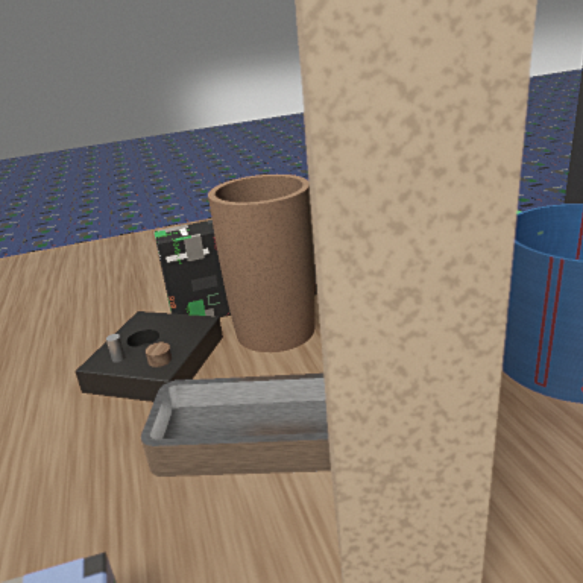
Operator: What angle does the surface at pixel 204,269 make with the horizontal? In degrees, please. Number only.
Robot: 90
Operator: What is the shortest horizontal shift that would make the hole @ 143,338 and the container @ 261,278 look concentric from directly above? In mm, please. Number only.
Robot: 79
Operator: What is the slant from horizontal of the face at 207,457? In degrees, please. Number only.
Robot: 90
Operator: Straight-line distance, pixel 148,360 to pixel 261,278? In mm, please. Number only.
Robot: 75
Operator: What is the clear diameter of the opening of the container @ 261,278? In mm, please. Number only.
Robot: 48
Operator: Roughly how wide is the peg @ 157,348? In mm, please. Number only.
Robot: 13
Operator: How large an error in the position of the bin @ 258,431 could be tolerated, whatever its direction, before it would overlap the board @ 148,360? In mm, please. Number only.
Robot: 5
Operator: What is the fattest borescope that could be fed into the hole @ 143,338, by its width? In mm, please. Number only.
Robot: 19
